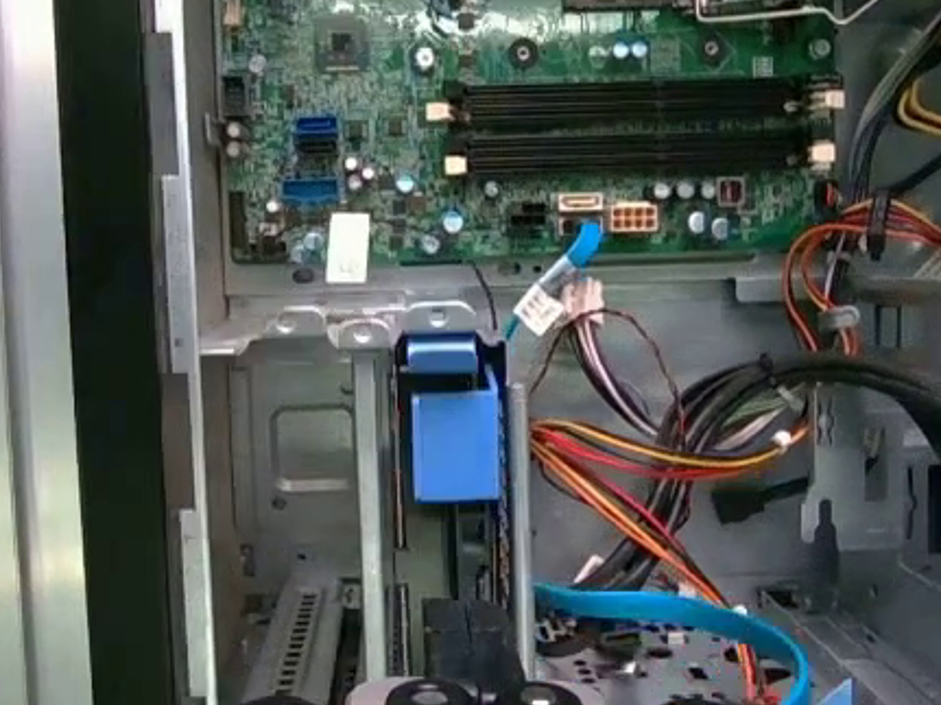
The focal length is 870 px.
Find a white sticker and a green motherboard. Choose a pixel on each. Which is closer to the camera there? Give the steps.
White sticker: pixel (350, 230), depth ≈ 28.7 cm
Green motherboard: pixel (466, 55), depth ≈ 33.9 cm
Compare the depths: 28.7 < 33.9
Answer: white sticker
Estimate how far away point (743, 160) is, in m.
0.338
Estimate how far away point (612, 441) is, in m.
0.293
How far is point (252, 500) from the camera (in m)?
0.362
